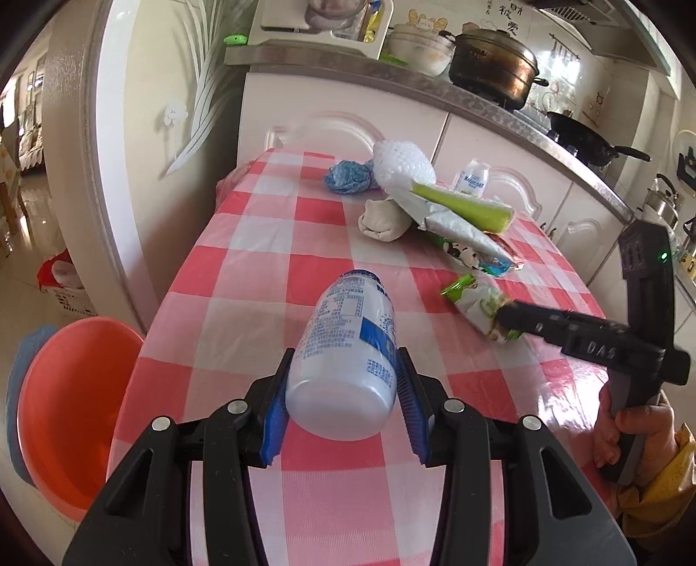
Of point <381, 347> and point <199, 167>, which is a longer way from the camera? Format: JSON
Answer: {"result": "point <199, 167>"}
What depth would a depth sensor at the camera report for point <250, 368> in centimetres? Round it. Format: JSON
Answer: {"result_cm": 15}
How far does point <399, 246> lie from the point of view of this shot in centimetres? Round it. Format: JSON
Answer: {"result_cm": 28}
Estimate depth: point <212, 338>. (in centimetres) Round it. Format: JSON
Answer: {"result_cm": 15}
is point <163, 254> behind point <456, 225> depth-wise
Format: JSON
Answer: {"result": true}
